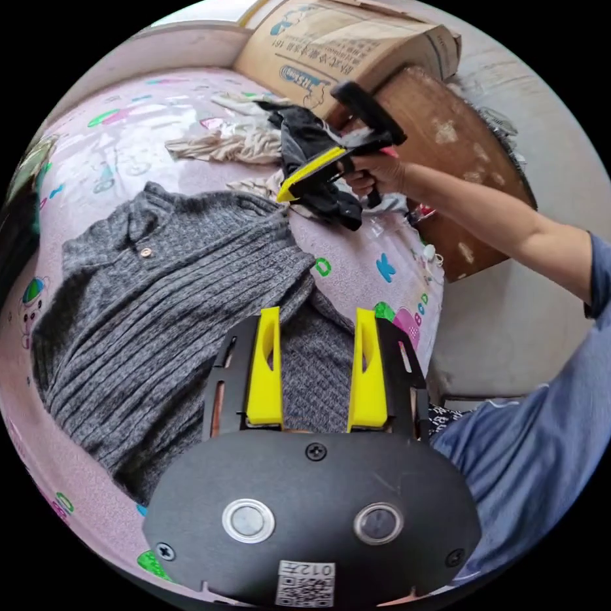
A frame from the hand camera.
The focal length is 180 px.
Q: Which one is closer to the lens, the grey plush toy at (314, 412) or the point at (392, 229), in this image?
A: I can't spot any grey plush toy.
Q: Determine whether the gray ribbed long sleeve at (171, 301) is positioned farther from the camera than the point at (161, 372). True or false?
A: True
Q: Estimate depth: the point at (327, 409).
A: Estimated at 310 mm.
